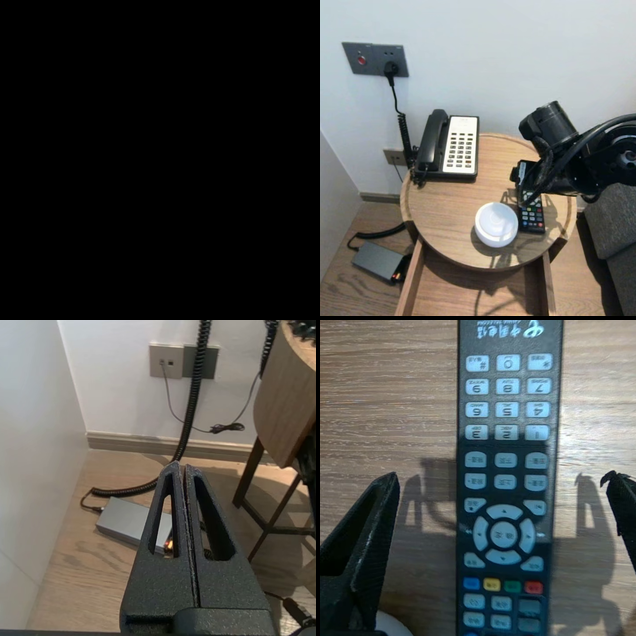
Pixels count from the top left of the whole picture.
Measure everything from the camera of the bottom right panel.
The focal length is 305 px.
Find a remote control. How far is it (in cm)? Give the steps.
Location: (509, 409)
Opposite edges: (457, 487), (554, 489)
Size in pixels = √((554 − 457)² + (489 − 487)²) = 97 px
True size ≈ 4.7 cm
Distance = focal length × true size ÷ size in pixels = 305 × 4.7 ÷ 97 = 14.8 cm
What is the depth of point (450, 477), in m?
0.172
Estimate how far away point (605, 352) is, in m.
0.154
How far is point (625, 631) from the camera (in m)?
0.167
